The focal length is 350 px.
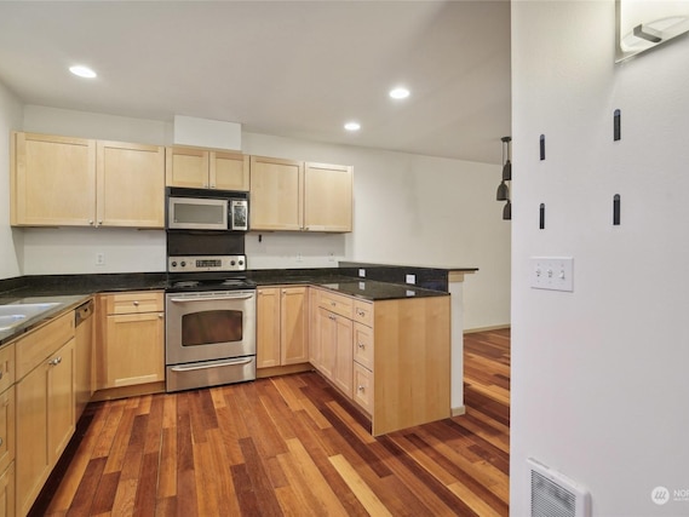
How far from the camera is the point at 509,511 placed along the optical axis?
155cm

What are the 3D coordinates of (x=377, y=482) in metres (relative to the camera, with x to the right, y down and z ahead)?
(0.18, 1.20, 1.86)

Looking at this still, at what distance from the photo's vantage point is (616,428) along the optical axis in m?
1.05

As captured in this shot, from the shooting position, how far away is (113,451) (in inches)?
86.7

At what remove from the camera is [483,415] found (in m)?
2.60

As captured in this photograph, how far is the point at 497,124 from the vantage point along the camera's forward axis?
359cm

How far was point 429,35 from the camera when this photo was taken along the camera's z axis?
2093 mm

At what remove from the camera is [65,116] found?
3.28 m

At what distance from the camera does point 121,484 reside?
6.15 ft

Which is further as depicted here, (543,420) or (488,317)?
(488,317)

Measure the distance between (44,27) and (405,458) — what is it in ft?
10.8

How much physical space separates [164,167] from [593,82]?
11.0 feet

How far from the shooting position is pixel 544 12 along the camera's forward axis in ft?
4.16

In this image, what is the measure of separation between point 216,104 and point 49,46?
115 cm

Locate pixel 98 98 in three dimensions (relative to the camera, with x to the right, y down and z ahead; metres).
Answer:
(-2.10, -1.37, 3.03)

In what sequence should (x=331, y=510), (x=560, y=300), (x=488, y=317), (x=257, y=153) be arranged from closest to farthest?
(x=560, y=300) < (x=331, y=510) < (x=257, y=153) < (x=488, y=317)

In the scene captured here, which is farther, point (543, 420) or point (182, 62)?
point (182, 62)

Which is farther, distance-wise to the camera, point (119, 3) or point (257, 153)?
point (257, 153)

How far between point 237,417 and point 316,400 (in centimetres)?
64

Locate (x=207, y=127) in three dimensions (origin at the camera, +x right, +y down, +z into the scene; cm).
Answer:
(-135, -130, 349)

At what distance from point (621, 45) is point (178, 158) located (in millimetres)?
3356

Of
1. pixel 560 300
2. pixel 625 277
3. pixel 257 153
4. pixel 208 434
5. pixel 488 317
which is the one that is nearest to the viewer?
pixel 625 277

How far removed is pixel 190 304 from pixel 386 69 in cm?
251
